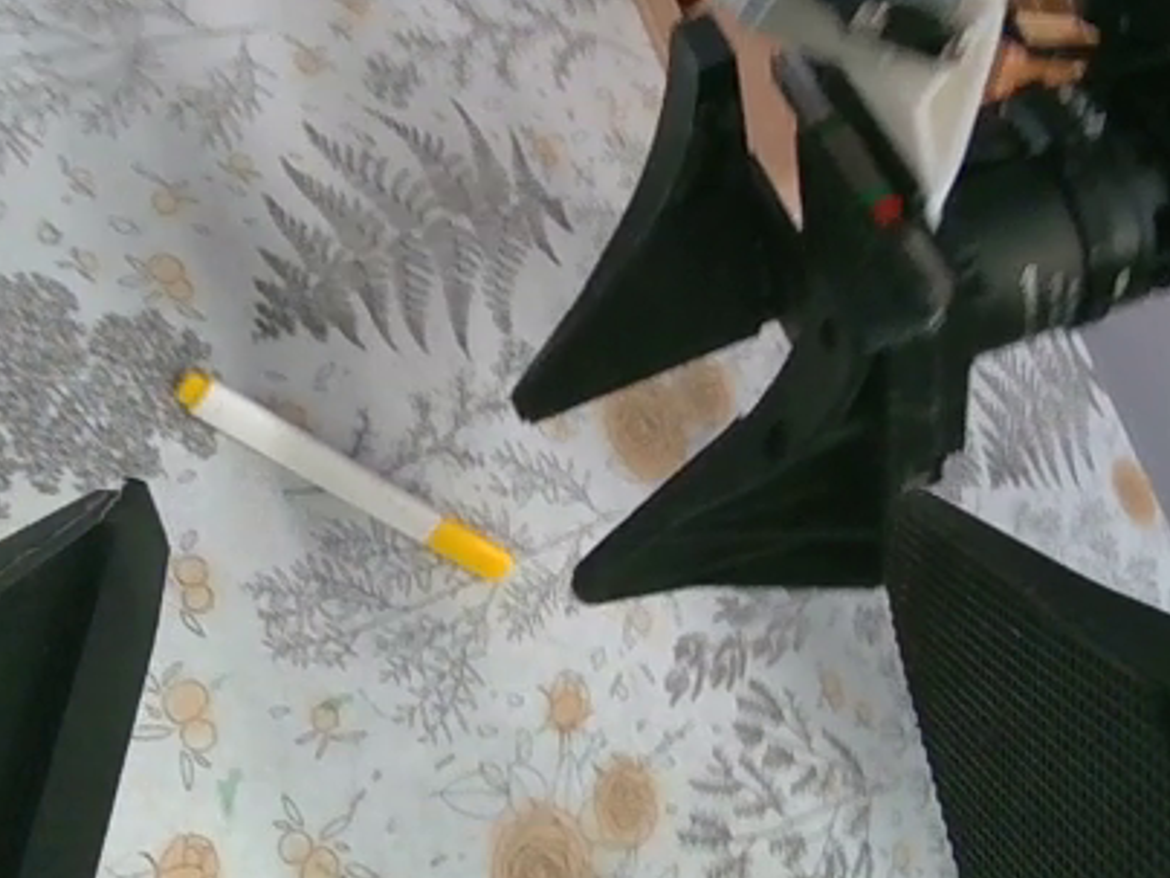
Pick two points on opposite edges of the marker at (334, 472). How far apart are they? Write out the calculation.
True size ~ 12.4 cm
Edge pixels: (178, 382), (506, 573)
Size in the image = sqrt((506 - 178)**2 + (573 - 382)**2) = 380 px
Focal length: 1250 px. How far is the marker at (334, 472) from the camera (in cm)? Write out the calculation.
Depth = focal length * true size / size in the image = 1250 * 12.4 / 380 = 40.8 cm
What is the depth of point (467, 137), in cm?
49.3
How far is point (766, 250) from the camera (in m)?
0.33
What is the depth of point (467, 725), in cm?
39.4
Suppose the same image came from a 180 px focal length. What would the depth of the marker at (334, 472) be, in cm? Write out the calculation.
Depth = focal length * true size / size in the image = 180 * 12.4 / 380 = 5.9 cm
